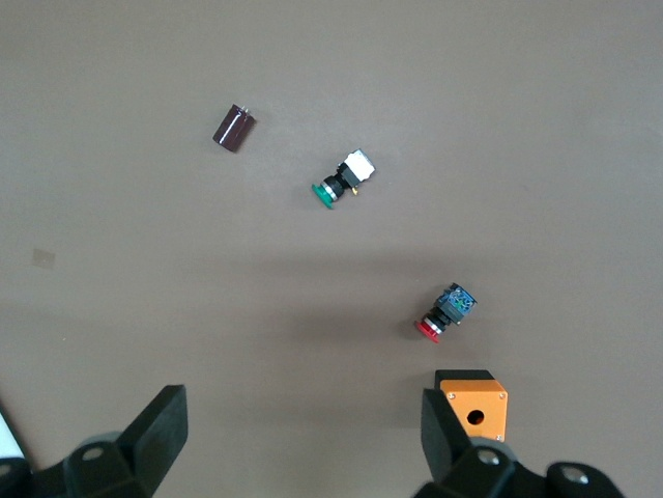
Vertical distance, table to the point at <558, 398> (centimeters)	0
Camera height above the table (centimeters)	53
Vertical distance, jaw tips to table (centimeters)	38
